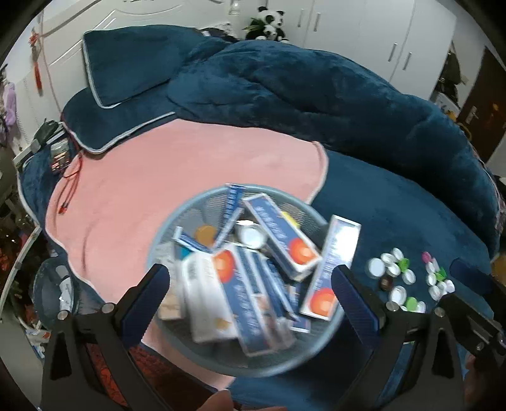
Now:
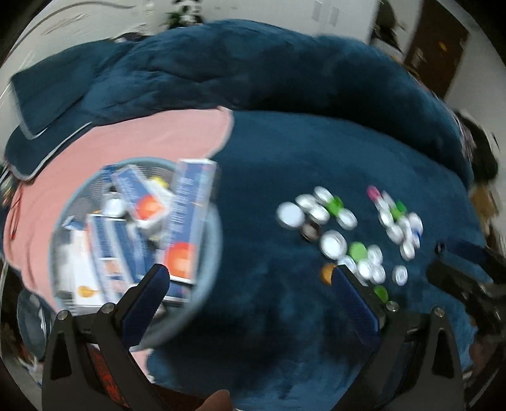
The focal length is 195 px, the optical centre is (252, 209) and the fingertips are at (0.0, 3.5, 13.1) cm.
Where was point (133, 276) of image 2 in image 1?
[277, 313]
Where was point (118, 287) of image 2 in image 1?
[268, 323]
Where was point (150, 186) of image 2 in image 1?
[293, 226]
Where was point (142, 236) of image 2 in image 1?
[278, 271]
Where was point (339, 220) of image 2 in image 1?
[404, 277]
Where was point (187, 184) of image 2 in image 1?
[336, 239]
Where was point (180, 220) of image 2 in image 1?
[328, 269]
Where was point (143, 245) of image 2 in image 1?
[280, 282]
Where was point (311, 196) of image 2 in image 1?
[391, 255]
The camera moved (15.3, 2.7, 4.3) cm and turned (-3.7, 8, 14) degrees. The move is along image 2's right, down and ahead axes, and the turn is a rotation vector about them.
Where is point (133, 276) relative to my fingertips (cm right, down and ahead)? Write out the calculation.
In image 1: (277, 313)
Lens distortion: too large to triangulate
Depth by eye ≈ 16.8 cm
Right of the camera ≈ -12.5 cm
Down from the camera ≈ 7.0 cm
Offset = (right, down, depth) - fingertips = (-12.5, 7.0, 16.8) - (0.0, 3.5, 13.1) = (-12.5, 3.5, 3.7) cm
Would closing now pinch that exact spot? no
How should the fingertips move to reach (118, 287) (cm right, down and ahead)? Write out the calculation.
In image 1: (268, 323)
Lens distortion: too large to triangulate
Depth by eye ≈ 14.9 cm
Right of the camera ≈ -13.4 cm
Down from the camera ≈ 7.8 cm
Offset = (right, down, depth) - fingertips = (-13.4, 7.8, 14.9) - (0.0, 3.5, 13.1) = (-13.4, 4.3, 1.8) cm
Would closing now pinch that exact spot? no
